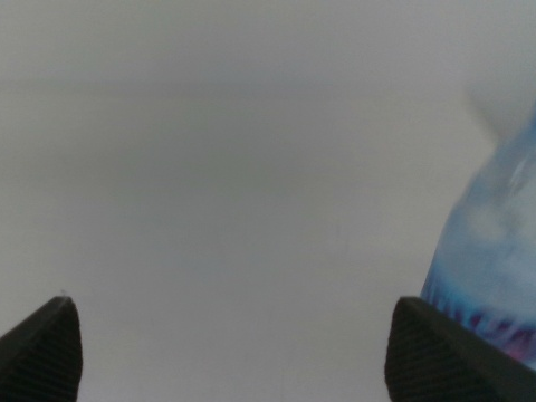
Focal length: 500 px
What's the sideways correction so the jaws line up with the bottle?
Answer: right 4.7 inches
At what distance from the camera does the bottle appear?
Answer: approximately 8.7 inches
